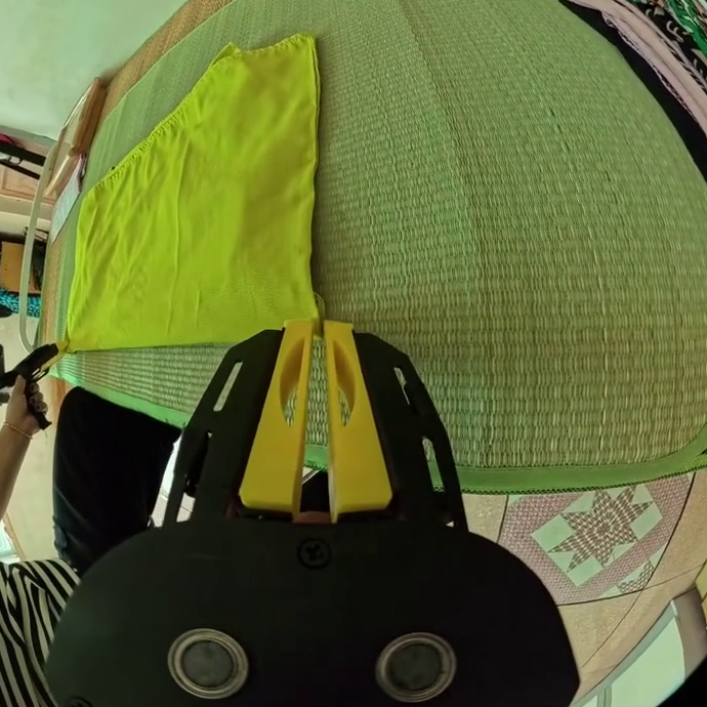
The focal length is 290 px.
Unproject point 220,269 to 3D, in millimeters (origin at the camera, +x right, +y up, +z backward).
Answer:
(-137, 86, -271)

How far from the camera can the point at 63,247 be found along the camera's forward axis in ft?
2.06

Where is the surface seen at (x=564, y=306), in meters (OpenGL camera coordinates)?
(0.149, 0.029, -0.173)

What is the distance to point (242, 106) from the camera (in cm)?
25.7

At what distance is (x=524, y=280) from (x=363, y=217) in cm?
13.8

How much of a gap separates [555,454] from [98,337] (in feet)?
2.24

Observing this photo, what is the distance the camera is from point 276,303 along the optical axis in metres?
0.25

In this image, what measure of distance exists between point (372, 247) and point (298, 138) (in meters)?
0.15

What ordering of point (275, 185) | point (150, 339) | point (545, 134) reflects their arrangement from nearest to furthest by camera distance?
point (545, 134), point (275, 185), point (150, 339)

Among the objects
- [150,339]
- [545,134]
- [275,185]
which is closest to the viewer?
[545,134]

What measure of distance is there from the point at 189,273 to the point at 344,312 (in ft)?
0.68

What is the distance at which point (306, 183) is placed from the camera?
24.1 centimetres

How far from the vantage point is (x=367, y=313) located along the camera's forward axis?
0.751ft

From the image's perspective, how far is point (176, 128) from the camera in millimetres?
319

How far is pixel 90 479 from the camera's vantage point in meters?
0.43

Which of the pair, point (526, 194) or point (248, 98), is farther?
point (248, 98)

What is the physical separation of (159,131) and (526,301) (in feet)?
1.99

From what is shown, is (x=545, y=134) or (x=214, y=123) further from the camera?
(x=214, y=123)

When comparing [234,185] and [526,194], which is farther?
[234,185]

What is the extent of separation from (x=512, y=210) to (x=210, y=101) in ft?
1.37

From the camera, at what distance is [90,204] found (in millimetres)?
453

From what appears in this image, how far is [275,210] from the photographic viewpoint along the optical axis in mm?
252

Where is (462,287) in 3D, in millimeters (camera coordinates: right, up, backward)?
(79, 46, -198)
